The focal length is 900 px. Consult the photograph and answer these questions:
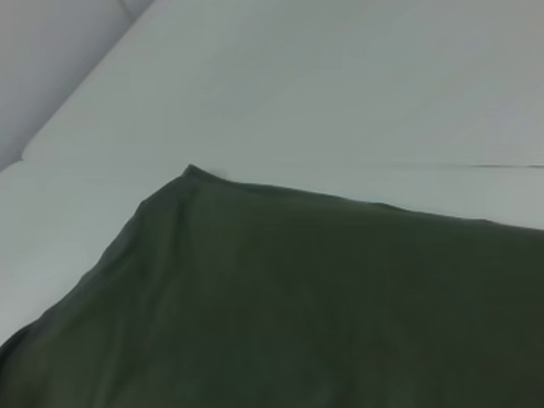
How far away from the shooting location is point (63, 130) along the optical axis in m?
0.906

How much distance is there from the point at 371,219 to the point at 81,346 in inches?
8.14

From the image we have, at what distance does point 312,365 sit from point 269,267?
0.314ft

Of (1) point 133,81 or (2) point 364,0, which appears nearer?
(2) point 364,0

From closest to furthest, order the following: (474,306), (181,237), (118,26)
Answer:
(474,306), (181,237), (118,26)

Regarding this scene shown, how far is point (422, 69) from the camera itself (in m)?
0.618

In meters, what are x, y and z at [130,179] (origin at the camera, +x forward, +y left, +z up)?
(0.743, 0.117, 0.021)

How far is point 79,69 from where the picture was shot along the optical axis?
998 mm

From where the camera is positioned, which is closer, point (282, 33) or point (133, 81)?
point (282, 33)

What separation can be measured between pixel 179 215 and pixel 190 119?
140mm

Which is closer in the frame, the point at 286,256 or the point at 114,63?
the point at 286,256

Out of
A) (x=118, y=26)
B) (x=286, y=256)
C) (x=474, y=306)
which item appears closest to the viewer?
(x=474, y=306)

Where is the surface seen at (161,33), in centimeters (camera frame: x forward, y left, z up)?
(95.2, 11.6, 18.0)

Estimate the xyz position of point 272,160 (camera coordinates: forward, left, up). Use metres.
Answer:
(0.636, 0.000, 0.031)

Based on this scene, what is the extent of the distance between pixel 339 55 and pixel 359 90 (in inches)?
2.55

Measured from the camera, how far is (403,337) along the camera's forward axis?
1.460 ft

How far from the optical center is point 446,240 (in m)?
0.479

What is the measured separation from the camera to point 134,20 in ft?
3.418

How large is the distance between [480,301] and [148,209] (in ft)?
0.987

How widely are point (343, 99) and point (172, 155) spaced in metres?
0.160

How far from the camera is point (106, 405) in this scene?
528mm

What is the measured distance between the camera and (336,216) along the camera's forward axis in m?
0.546

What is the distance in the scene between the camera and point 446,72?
0.599m
